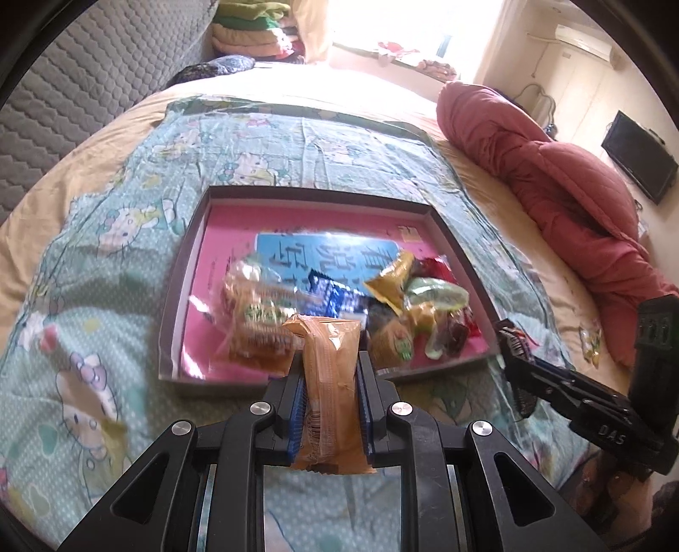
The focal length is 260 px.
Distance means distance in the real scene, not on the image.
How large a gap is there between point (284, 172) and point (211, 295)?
0.771ft

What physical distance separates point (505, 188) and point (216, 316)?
82.2 centimetres

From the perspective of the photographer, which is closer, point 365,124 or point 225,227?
point 225,227

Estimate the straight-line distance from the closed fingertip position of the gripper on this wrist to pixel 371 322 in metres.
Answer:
0.074

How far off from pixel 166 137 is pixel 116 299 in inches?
14.45

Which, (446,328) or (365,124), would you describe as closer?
(446,328)

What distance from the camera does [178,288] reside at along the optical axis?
189 mm

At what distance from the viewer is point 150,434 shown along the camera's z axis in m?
0.124

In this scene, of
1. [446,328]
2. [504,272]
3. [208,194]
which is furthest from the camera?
[504,272]

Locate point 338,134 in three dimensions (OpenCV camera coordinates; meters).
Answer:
(0.008, -0.333, 0.488)

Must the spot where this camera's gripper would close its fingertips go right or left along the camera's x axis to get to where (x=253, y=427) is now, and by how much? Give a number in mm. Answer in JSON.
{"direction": "left", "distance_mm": 24}

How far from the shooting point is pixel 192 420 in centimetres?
14.6

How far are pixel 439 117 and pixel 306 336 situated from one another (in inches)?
34.60

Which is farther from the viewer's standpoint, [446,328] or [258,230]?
[258,230]

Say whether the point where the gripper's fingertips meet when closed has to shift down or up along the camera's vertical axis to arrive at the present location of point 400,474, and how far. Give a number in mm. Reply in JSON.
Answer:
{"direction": "down", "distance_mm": 102}

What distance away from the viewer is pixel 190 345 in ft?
0.577

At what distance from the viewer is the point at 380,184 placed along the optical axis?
0.401m

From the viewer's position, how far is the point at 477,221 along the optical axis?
42.5cm

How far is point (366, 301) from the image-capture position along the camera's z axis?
8.34 inches

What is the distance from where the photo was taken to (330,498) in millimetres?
138

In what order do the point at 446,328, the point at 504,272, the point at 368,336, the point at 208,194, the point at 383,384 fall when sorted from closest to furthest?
the point at 383,384
the point at 368,336
the point at 446,328
the point at 208,194
the point at 504,272

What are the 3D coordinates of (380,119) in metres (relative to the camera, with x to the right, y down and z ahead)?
(0.131, -0.491, 0.625)

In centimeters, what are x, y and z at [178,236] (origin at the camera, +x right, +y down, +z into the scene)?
(-16.8, -5.8, 24.1)

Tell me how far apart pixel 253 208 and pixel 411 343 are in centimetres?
22.8

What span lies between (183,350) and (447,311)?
0.731 feet

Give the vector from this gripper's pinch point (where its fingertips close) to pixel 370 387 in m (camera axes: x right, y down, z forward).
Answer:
(0.014, 0.001, -0.040)

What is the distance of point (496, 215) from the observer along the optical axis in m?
0.472
